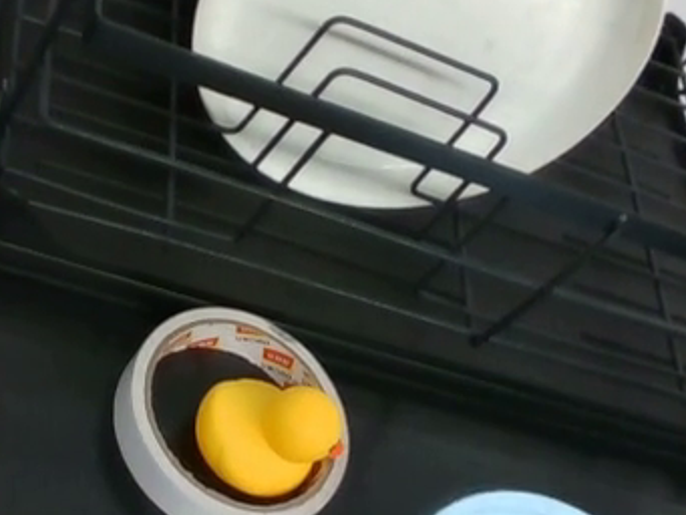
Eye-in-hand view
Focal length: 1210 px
Q: I need the actual distance from the spot at (224,395) to the spot at (206,208), not the on-screen one. (in cm) Answer in a sentence.
A: The distance from the spot at (224,395) to the spot at (206,208) is 9.7 centimeters.
Q: Does the camera see the spot at (224,395) at a greater distance than the spot at (682,427)?
A: no
Q: Tell me the distance between the camera and the spot at (206,208). (in cm) Answer in a sentence.
A: The spot at (206,208) sits 54.4 centimeters from the camera.
Q: In this picture, how far from the camera is the spot at (463,45) in cm? Answer in a sentence.
A: The spot at (463,45) sits 54.0 centimeters from the camera.
Q: What's the depth of the spot at (431,63) in this frame in cm? Answer in a sentence.
A: The distance from the camera to the spot at (431,63) is 54.5 centimeters.
Q: Find the distance between the spot at (580,435) and the camera. (in cm) Answer in a sentence.
A: The distance between the lens and the spot at (580,435) is 60.9 centimeters.
